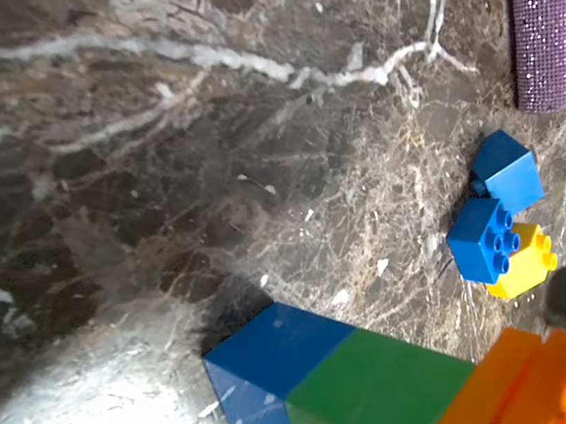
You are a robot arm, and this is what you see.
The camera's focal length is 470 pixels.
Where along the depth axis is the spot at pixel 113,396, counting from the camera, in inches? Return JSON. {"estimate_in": 5.3}
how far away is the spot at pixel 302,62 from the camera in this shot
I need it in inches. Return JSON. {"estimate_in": 6.7}
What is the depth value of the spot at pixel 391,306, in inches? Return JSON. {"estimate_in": 8.3}
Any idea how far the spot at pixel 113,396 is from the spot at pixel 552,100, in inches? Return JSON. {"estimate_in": 10.5}
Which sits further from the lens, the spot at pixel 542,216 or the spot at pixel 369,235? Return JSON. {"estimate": "spot at pixel 542,216"}
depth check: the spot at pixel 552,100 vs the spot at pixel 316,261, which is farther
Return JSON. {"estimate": "spot at pixel 552,100"}
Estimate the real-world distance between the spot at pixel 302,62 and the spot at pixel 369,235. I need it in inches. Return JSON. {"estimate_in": 2.8}
